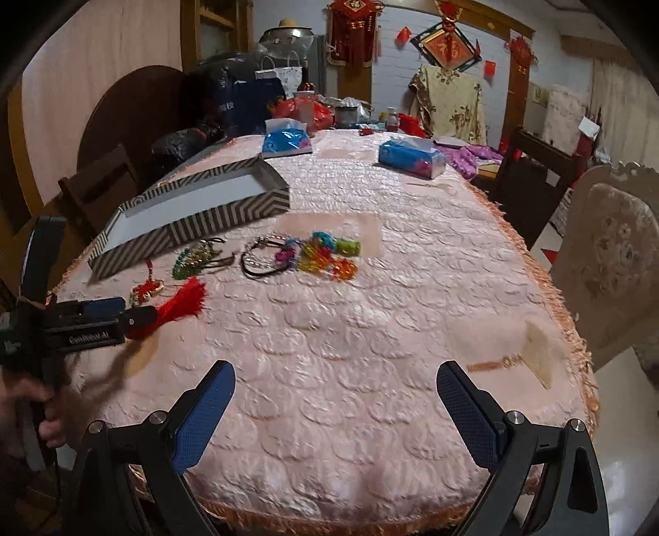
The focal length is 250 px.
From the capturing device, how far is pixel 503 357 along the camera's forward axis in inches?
7.11

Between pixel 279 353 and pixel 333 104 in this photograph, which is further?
pixel 333 104

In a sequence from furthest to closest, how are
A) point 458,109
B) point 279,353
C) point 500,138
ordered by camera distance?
point 500,138 > point 458,109 > point 279,353

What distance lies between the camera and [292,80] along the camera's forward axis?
899mm

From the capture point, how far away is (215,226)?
12.54 inches

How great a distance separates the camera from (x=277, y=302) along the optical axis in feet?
0.77

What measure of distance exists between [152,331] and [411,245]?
303 millimetres

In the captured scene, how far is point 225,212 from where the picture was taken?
311 millimetres

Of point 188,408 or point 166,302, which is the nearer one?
point 188,408

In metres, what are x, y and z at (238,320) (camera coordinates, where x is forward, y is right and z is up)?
(0.218, -0.084, -0.025)

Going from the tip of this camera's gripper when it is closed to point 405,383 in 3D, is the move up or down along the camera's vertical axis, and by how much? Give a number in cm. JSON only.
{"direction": "down", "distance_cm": 3.0}

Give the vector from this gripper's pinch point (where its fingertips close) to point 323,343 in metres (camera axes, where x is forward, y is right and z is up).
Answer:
(0.071, -0.008, -0.004)

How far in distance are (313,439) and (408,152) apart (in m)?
0.53

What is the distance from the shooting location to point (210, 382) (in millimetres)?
88

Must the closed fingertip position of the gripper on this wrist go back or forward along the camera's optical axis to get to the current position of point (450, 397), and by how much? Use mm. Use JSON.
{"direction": "back", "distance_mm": 35}

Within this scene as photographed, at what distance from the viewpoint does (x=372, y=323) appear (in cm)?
21.2

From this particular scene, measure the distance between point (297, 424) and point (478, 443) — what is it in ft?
0.39

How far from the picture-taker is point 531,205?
635 mm

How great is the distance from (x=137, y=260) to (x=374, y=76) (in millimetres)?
3009

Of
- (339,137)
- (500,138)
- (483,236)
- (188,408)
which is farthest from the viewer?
(500,138)

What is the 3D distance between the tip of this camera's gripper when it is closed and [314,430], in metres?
0.06

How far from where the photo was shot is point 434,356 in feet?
0.61

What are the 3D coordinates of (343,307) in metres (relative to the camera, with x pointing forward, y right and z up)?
(0.226, 0.010, -0.013)

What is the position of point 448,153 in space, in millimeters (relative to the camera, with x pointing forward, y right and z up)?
(1855, 1046, 1241)

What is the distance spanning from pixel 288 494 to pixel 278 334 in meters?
0.13

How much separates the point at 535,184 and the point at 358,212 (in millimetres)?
756
